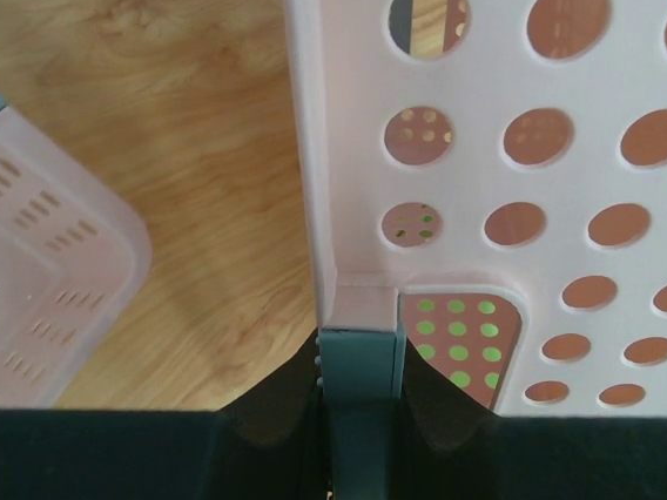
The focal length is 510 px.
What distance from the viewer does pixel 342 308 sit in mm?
96

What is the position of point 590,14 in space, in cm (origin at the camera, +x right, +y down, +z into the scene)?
(4.2, -3.8, 8.1)

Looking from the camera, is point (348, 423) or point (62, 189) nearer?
point (348, 423)

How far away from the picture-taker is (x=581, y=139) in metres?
0.093

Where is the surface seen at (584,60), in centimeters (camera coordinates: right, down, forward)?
(4.3, -3.3, 8.5)

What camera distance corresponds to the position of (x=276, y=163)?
0.318 m

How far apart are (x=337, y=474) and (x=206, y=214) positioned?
207 millimetres

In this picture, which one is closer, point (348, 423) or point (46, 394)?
point (348, 423)

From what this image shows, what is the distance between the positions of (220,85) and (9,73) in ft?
0.340

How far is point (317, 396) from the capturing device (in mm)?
90

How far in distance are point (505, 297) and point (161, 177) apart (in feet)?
0.689

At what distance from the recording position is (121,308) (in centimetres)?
17.3

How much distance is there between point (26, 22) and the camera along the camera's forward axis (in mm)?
238

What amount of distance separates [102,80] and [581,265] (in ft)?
0.791

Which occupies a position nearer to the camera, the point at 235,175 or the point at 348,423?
the point at 348,423

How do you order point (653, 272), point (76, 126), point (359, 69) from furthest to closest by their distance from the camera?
point (76, 126) → point (653, 272) → point (359, 69)

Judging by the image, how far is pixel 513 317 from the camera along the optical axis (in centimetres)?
11.7

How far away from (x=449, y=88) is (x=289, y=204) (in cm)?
24.0

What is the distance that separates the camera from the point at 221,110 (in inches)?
11.68

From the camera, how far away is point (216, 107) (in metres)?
0.296

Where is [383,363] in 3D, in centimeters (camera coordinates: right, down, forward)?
(0.9, 2.1, 9.2)

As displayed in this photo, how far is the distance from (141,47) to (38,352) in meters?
0.166

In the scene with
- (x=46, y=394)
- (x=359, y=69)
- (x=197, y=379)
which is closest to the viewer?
(x=359, y=69)
